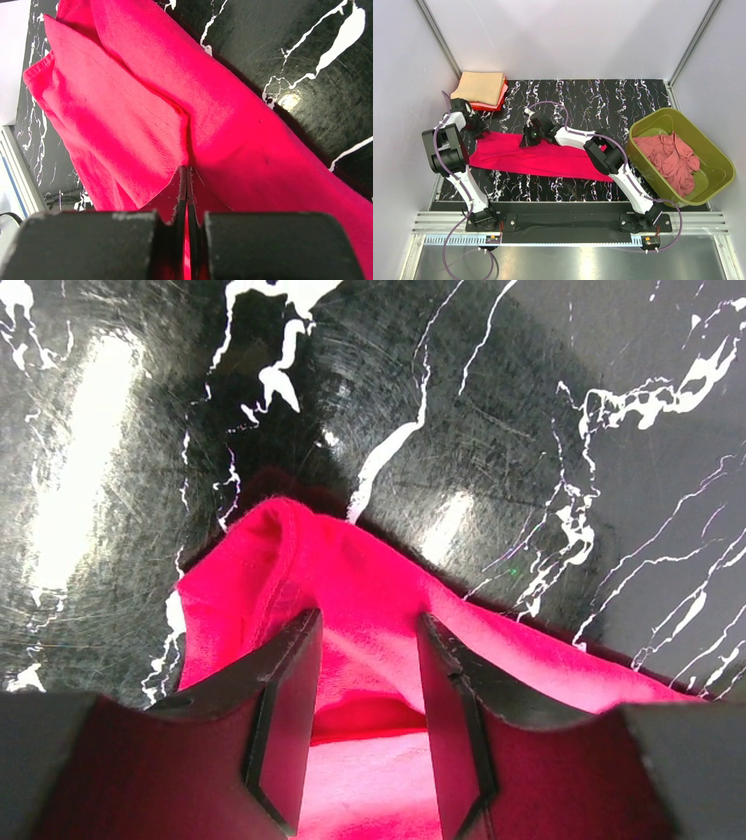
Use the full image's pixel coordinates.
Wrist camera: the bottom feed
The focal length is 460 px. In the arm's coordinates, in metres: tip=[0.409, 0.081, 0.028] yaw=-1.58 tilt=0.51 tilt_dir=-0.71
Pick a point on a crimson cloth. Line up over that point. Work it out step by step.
Crimson cloth: at (338, 572)
Where the gripper would land: (366, 619)
Gap right in the image: about -0.009 m
Gap up in the image: about 0.018 m
Image right, in the arm's axes = (cos(yaw), sin(yaw)) = (cos(-1.58), sin(-1.58)) = (-0.009, -1.000)
Image up, in the arm's axes = (-sin(yaw), cos(yaw)) = (1.000, -0.009)
Move = gap right * image right + gap up * image up = -0.009 * (-0.009, -1.000) + 0.018 * (1.000, -0.009) = (0.018, 0.009) m
Target = tip + move = (0.409, 0.081) + (0.018, 0.009) = (0.427, 0.090) m
Distance to move = sqrt(0.018^2 + 0.009^2) = 0.02012 m
Already lined up (within 0.02 m)? 0.02012 >= 0.02, so no
